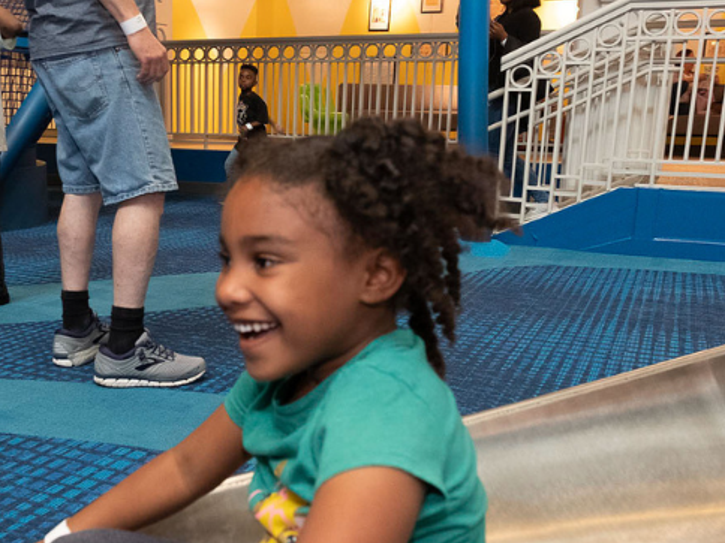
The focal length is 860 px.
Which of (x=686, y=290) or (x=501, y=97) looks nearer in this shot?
(x=686, y=290)

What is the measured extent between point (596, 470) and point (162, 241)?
12.6 ft

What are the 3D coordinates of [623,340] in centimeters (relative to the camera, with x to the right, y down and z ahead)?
(81, 22, 281)

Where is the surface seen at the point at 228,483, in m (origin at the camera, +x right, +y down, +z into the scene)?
(-0.17, 0.26, 1.05)

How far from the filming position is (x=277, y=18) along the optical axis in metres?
15.2

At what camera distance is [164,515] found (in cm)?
94

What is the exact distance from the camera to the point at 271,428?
0.81 meters

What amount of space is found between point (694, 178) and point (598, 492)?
13.6 ft

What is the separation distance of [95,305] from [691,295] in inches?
93.5

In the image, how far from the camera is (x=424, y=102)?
8.52m

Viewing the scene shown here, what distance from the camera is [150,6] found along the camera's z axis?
2.32m

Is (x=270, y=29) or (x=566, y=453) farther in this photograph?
(x=270, y=29)

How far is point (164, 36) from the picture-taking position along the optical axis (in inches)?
304

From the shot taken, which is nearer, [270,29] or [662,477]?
[662,477]

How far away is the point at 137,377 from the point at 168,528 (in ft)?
4.04

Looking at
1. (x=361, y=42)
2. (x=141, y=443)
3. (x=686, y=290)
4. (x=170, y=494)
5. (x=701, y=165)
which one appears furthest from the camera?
(x=361, y=42)

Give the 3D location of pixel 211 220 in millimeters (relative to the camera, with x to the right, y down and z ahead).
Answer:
(-1055, -357, 5972)

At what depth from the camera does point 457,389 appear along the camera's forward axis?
225 cm

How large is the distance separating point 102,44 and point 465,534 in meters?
1.76

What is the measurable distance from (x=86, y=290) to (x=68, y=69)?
622mm

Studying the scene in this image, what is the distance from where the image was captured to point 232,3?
14.6 meters

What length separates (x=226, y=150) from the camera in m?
8.07

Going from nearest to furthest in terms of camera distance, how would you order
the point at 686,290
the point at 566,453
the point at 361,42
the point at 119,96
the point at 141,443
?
1. the point at 566,453
2. the point at 141,443
3. the point at 119,96
4. the point at 686,290
5. the point at 361,42
